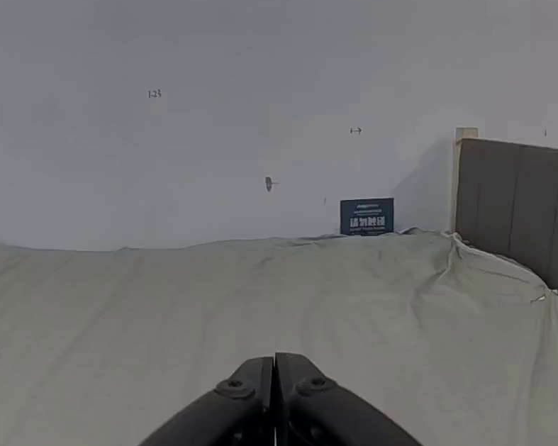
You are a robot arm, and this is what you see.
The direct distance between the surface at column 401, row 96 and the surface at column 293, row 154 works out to 0.388 m.
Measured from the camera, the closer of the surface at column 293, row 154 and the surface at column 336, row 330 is the surface at column 336, row 330.
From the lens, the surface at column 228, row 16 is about 1.089 m away.
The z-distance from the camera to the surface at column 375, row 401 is 0.499 m.
